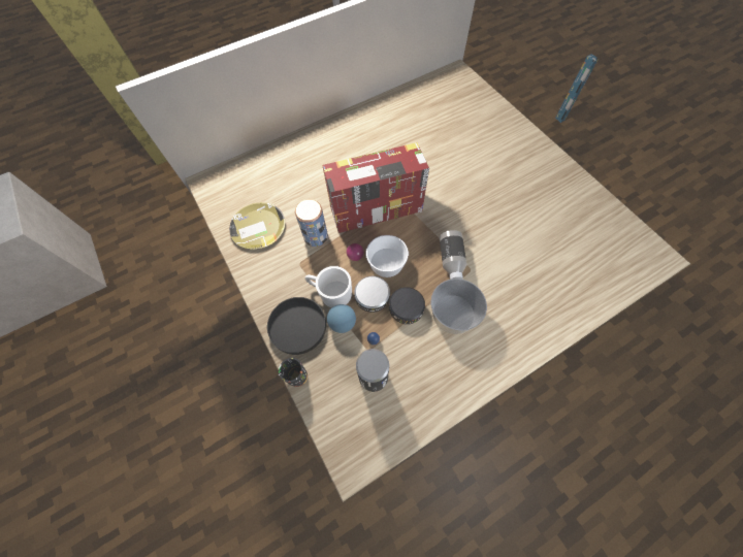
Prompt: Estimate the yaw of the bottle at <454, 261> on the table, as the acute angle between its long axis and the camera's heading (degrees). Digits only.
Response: 1

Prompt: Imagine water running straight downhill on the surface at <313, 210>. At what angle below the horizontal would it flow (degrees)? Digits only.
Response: 1

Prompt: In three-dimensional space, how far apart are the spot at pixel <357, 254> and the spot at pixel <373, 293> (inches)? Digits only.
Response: 4.4

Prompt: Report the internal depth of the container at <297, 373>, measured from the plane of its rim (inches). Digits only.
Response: 2.8

